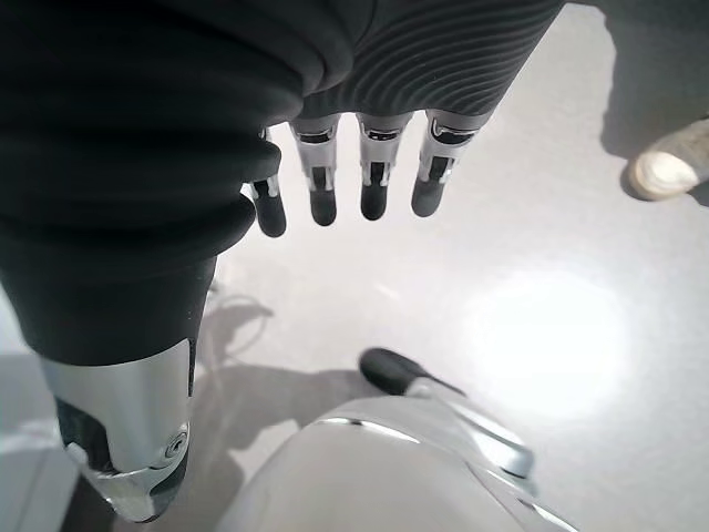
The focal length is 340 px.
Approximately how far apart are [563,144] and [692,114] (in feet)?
0.788

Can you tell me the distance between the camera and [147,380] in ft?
0.214

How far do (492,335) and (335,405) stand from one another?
0.324m

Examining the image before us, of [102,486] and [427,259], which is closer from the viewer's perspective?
[102,486]

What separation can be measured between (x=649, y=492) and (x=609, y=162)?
57.4 centimetres

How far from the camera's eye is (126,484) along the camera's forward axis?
7.7cm

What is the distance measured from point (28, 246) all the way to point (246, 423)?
71.9cm

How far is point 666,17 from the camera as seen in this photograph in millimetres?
677

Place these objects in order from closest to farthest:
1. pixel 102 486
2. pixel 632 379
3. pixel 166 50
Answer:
pixel 166 50
pixel 102 486
pixel 632 379

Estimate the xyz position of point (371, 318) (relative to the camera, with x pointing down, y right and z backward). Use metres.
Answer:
(0.100, 0.044, -0.672)

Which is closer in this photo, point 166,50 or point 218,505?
point 166,50

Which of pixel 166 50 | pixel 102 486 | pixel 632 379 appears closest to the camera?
pixel 166 50

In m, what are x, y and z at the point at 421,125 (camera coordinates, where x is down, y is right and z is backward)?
(-0.303, 0.153, -0.726)

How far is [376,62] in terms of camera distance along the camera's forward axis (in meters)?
0.072

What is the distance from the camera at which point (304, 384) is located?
0.671 meters

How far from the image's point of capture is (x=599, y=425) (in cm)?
57.2

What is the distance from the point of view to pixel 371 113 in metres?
0.093

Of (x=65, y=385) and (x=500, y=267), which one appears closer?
(x=65, y=385)

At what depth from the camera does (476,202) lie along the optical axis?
0.677 meters

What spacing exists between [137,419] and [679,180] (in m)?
0.803

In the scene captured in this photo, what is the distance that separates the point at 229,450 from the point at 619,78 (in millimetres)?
1066

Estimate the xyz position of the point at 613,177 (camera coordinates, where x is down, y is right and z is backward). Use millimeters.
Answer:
(-169, 496, -640)

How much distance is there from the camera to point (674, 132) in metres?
0.636
